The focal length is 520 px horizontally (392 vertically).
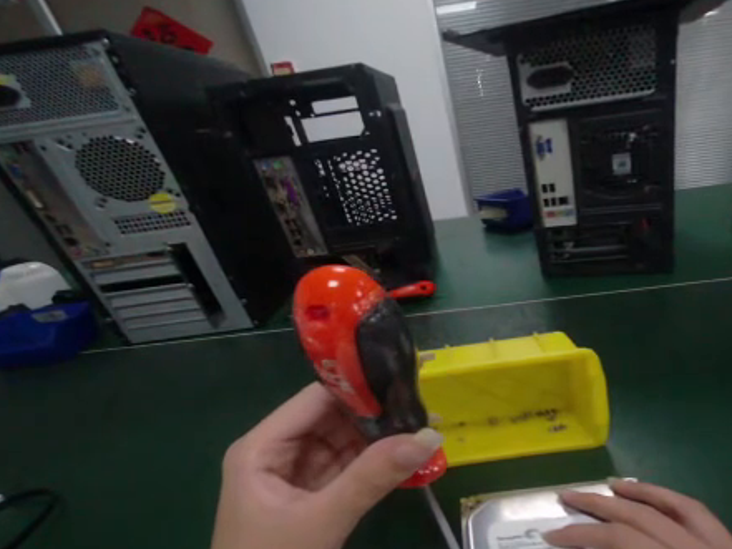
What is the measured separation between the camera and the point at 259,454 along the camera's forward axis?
0.609ft

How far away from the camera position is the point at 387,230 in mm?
681

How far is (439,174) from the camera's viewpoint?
3.06 metres

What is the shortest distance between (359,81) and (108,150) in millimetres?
279

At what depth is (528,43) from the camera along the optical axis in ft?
1.79

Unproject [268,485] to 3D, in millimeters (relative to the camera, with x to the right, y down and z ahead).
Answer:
(-33, 97, 178)

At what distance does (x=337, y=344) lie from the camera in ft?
0.48

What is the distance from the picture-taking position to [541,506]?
0.25 meters

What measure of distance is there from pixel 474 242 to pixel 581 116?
0.49 m

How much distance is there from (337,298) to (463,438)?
258 millimetres

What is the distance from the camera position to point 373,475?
0.509 ft

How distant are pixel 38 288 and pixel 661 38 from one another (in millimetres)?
1067

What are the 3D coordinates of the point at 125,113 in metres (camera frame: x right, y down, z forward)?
(-0.230, -0.208, 0.593)

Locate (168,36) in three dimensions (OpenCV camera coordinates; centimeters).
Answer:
(-99.6, -165.3, 317.7)

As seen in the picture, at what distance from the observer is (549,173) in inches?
23.81

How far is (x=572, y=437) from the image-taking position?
0.32 meters

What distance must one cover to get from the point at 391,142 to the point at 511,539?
54.9cm
